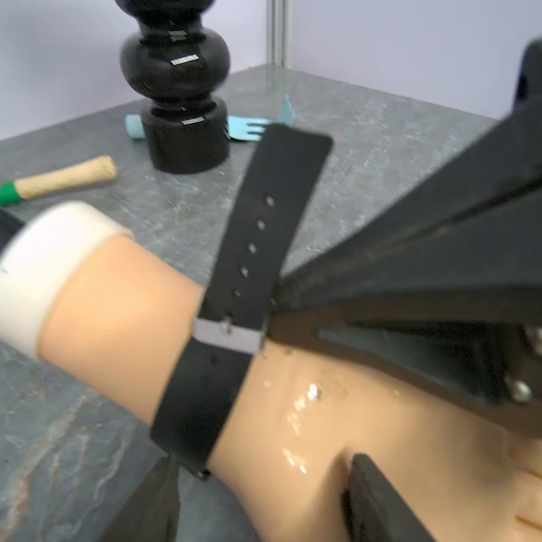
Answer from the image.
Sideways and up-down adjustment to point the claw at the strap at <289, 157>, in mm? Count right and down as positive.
9, -78

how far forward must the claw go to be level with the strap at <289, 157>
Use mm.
29

